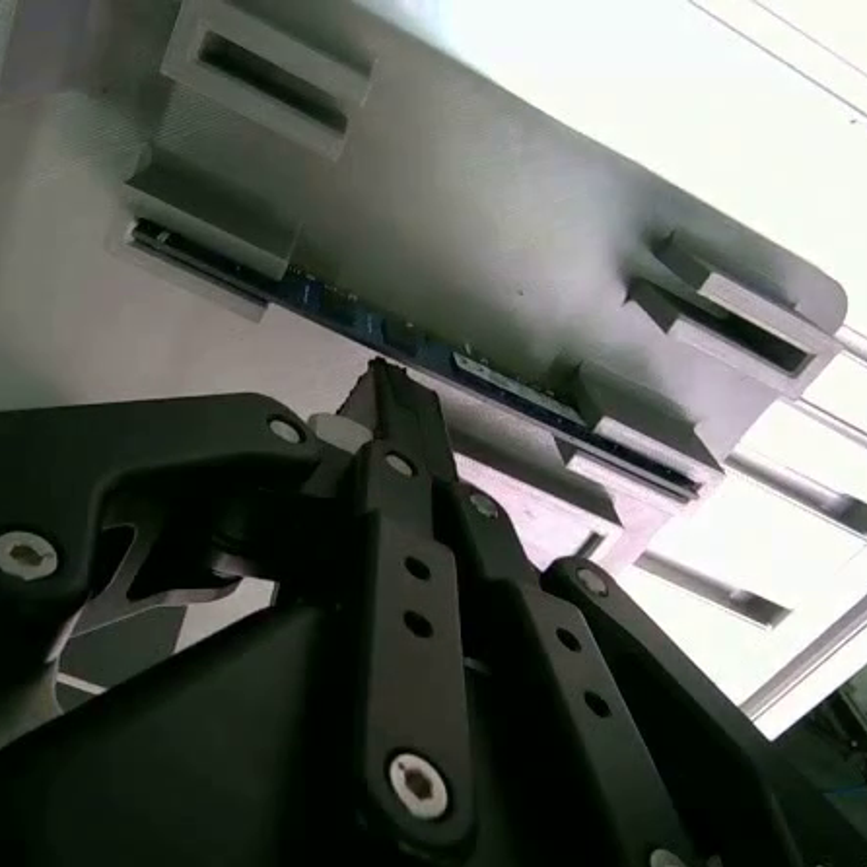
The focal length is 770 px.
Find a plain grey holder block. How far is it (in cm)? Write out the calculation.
Location: (170, 195)
Edges: (132, 177), (290, 252)
Size in pixels = √((290 - 132)² + (252 - 177)²) = 175 px
Real size ≈ 3.4 cm
Depth = focal length × real size / size in pixels = 770 × 3.4 / 175 = 15.0 cm
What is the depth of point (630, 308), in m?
0.178
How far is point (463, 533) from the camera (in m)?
0.119
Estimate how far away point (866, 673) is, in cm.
119.0
